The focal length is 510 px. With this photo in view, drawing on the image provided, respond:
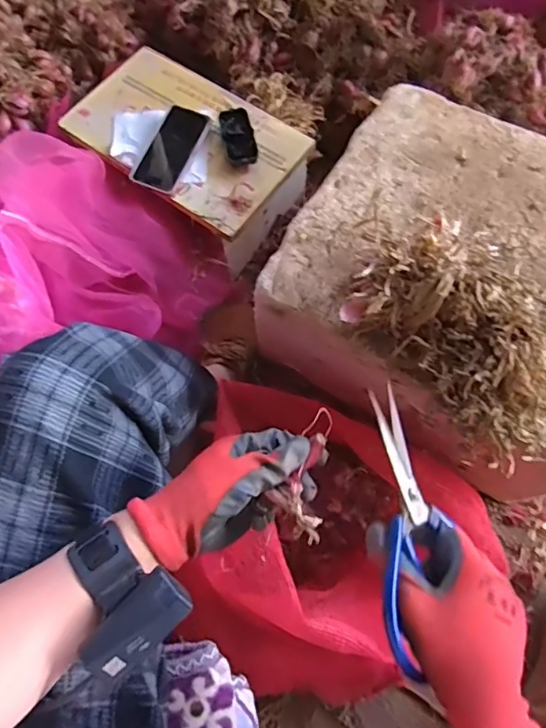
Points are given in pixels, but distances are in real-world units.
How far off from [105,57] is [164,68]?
161 mm

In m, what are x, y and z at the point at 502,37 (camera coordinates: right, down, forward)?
(0.386, -0.550, 0.843)

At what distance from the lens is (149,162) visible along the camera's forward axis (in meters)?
0.82

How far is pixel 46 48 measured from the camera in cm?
95.1

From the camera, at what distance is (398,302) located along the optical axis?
1.739ft

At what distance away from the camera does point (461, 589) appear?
35.0cm

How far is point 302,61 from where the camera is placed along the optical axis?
959 millimetres

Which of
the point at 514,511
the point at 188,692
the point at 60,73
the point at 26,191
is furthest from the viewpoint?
the point at 60,73

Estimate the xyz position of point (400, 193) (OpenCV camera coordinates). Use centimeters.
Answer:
(16.4, -21.9, 64.8)

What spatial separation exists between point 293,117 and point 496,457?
0.66 meters

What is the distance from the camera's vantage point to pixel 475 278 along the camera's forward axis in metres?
0.50

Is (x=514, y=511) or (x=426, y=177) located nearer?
(x=426, y=177)

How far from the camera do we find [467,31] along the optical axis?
82.5 centimetres

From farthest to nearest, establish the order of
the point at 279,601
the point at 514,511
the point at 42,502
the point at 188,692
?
the point at 514,511, the point at 279,601, the point at 188,692, the point at 42,502

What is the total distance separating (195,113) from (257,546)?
68.7 centimetres

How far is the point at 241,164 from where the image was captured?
0.82 m

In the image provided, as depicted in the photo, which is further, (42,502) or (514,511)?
(514,511)

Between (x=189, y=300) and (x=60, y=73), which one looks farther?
(x=60, y=73)

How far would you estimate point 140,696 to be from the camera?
42.3cm

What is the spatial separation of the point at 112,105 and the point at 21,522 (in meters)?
0.76

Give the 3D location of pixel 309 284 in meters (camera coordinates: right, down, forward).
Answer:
(0.044, -0.097, 0.619)

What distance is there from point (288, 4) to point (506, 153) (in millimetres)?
567

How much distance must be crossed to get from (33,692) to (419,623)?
0.25 m
